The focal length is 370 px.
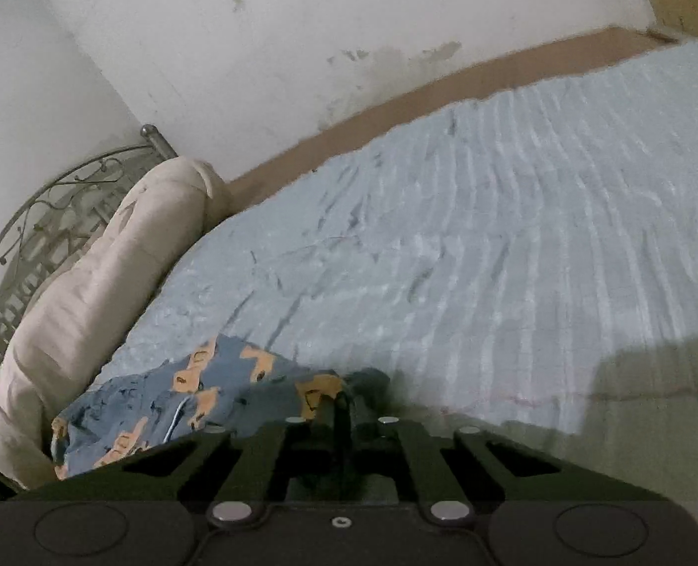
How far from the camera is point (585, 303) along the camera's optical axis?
0.514ft

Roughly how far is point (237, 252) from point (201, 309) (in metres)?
0.133

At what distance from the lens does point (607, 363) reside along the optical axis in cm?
12.8

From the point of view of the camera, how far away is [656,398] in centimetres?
10.4

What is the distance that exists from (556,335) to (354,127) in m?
1.121

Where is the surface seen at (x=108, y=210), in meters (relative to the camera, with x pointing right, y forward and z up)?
(-1.175, 1.536, 0.381)

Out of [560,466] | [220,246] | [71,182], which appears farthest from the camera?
[71,182]

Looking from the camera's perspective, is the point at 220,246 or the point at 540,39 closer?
the point at 220,246

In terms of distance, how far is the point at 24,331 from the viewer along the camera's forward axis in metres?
0.531

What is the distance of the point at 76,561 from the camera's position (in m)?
0.032

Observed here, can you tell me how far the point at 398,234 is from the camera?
327mm

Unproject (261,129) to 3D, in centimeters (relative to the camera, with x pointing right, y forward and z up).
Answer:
(-39.9, 159.6, 71.6)

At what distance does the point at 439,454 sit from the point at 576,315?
0.123 meters

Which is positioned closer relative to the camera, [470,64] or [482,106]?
[482,106]

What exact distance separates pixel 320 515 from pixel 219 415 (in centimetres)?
20.7

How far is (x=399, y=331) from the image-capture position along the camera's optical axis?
0.752 feet

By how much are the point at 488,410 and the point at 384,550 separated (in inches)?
4.78

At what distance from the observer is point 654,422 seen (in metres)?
0.099

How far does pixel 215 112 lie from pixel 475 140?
159.6 cm

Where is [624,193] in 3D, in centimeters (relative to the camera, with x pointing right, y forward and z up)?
(19.0, 20.1, 6.6)

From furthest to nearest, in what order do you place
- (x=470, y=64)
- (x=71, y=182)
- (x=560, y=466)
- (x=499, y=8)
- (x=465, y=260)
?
(x=71, y=182), (x=470, y=64), (x=499, y=8), (x=465, y=260), (x=560, y=466)

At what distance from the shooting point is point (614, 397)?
117 mm

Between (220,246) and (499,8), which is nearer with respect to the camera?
(220,246)
